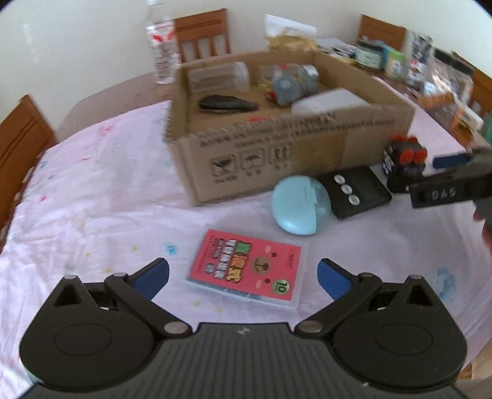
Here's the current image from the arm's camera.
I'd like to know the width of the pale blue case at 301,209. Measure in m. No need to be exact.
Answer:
0.05 m
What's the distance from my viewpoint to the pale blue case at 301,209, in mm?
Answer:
178 mm
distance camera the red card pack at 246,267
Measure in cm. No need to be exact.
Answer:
16 cm
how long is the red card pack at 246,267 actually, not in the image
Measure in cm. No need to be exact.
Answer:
8 cm
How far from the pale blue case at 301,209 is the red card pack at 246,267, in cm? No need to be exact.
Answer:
6 cm
